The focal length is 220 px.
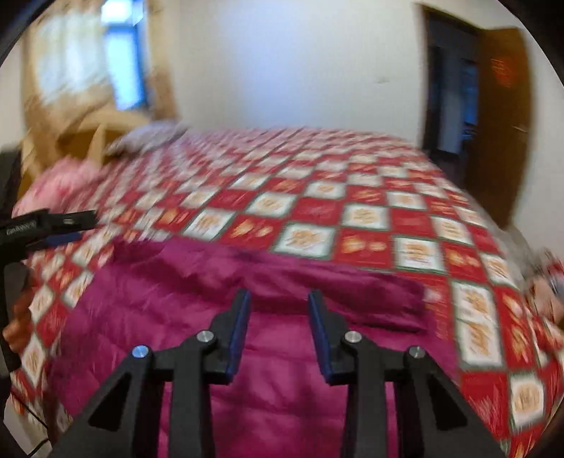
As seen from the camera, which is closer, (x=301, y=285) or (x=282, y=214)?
(x=301, y=285)

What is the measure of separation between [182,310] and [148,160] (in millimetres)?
1156

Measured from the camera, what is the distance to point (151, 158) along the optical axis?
1.074m

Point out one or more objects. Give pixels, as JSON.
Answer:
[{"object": "brown door", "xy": [504, 115]}]

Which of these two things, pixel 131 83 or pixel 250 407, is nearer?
pixel 250 407

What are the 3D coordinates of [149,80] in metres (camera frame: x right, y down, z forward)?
(-1.129, -1.317, 1.321)

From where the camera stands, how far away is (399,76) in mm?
1485

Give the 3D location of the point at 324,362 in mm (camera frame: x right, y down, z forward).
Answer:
(15, 46, 66)

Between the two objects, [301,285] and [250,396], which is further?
[301,285]

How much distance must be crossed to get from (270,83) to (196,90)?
775 millimetres

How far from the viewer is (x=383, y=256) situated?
1.033ft

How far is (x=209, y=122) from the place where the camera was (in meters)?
2.029

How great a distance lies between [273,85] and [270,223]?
75.43 inches

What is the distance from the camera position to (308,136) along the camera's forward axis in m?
1.093

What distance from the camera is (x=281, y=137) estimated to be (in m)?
1.080

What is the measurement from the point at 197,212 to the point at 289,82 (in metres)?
1.866

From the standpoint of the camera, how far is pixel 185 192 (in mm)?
570

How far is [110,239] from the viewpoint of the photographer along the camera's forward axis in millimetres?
407
